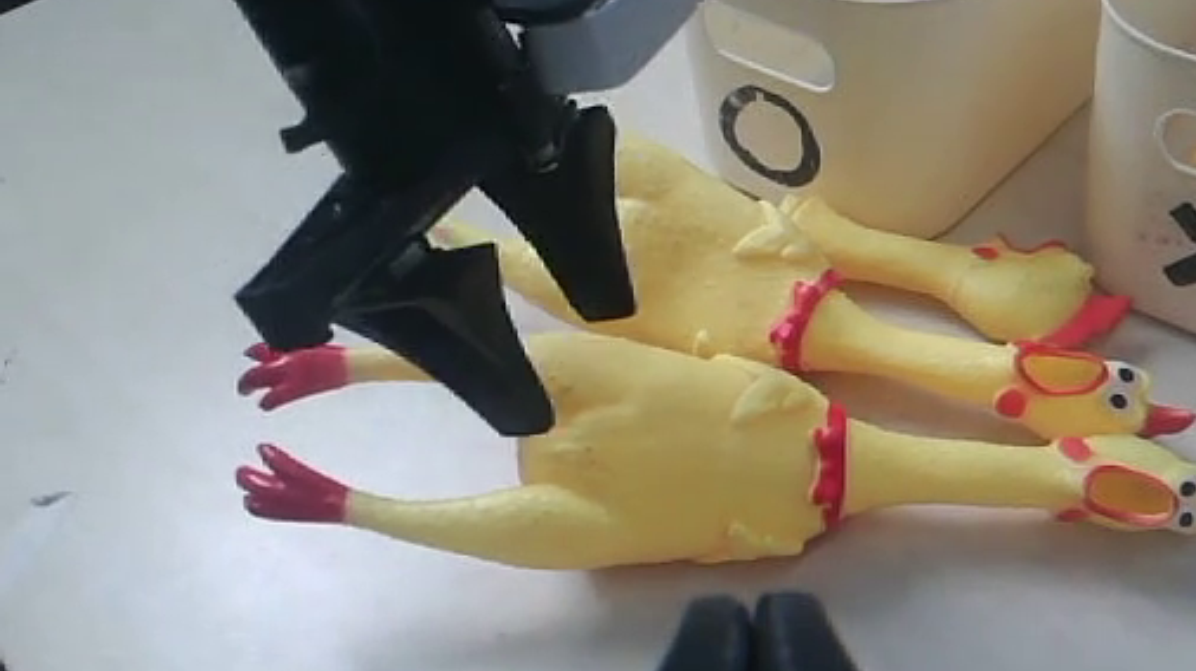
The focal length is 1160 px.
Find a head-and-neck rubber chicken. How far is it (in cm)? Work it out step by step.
Pixel: (674, 454)
Endpoints: (745, 360), (745, 558)
Size in pixels = 558 − 360 = 198 px
Real size ≈ 7.5 cm
Distance from the camera = focal length × real size ÷ size in pixels = 1160 × 7.5 ÷ 198 = 43.9 cm
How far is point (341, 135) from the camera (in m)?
0.282
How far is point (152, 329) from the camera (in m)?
0.594
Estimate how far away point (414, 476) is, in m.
0.511
